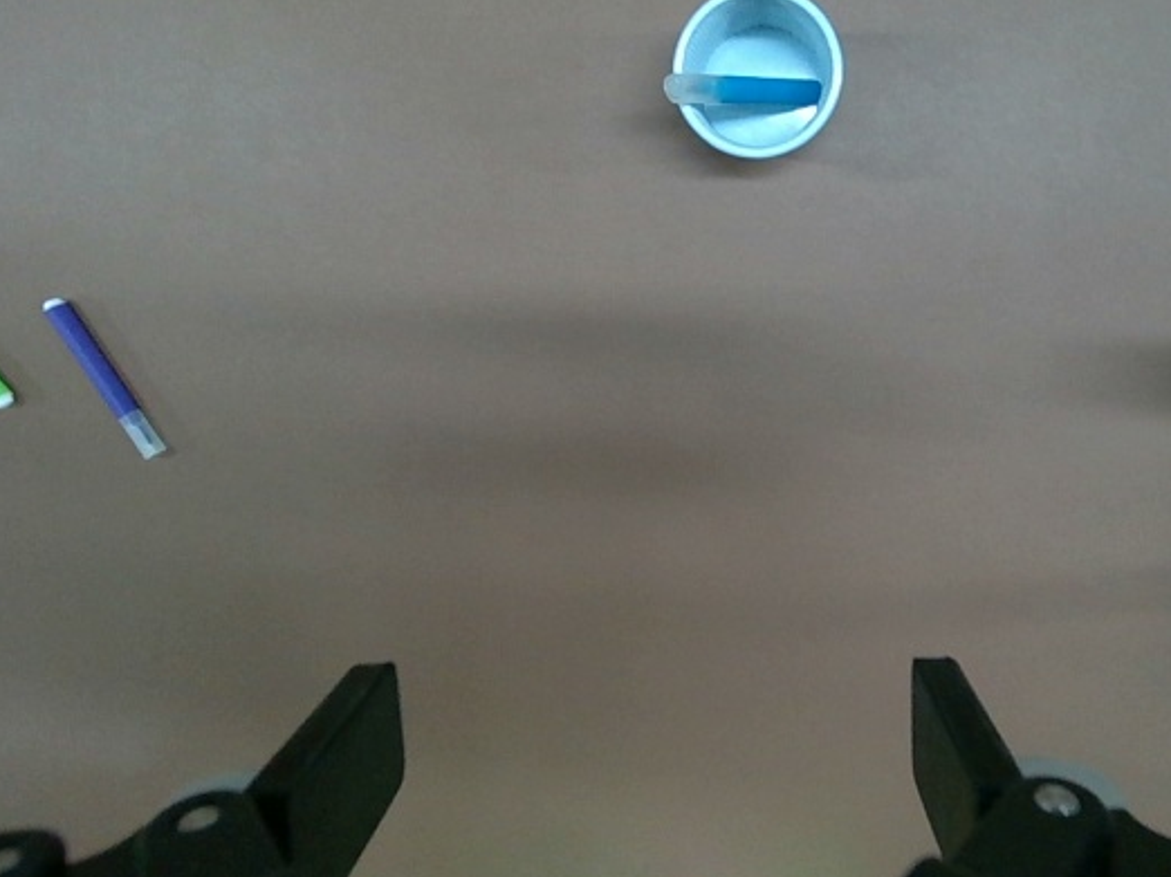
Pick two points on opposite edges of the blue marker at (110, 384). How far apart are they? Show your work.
Real size ~ 13.2 cm
Opposite edges: (51, 298), (157, 454)
Apparent size = sqrt((157 - 51)**2 + (454 - 298)**2) = 189 px
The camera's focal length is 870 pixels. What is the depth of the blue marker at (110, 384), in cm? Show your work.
Depth = focal length * real size / apparent size = 870 * 13.2 / 189 = 60.8 cm
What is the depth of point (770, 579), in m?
0.610
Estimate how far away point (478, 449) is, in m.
0.615
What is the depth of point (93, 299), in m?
0.623
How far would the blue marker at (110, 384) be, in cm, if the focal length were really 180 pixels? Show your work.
Depth = focal length * real size / apparent size = 180 * 13.2 / 189 = 12.6 cm
